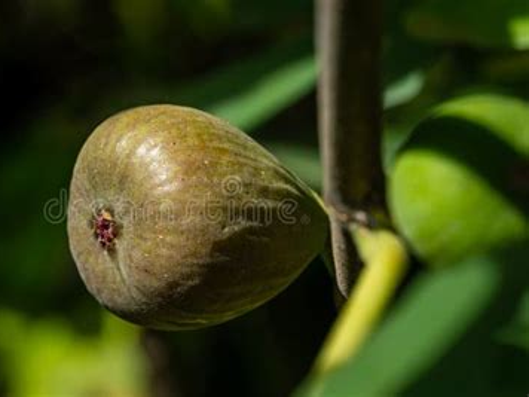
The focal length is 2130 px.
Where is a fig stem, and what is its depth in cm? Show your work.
Pixel: (364, 296)
Opposite edges: (318, 376), (393, 232)
Span in pixels = sqrt((393 - 318)^2 + (376 - 232)^2) = 162 px
Actual span: about 3.4 cm
Depth = focal length * actual span / span in pixels = 2130 * 3.4 / 162 = 44.7 cm
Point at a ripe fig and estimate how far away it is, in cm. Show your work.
Pixel: (187, 219)
Opposite edges: (72, 189), (318, 252)
Span in pixels = sqrt((318 - 72)^2 + (252 - 189)^2) = 254 px
Actual span: about 4.9 cm
Depth = focal length * actual span / span in pixels = 2130 * 4.9 / 254 = 41.1 cm
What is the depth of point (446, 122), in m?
0.458
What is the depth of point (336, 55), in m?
0.440
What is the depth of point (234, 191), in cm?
41.1
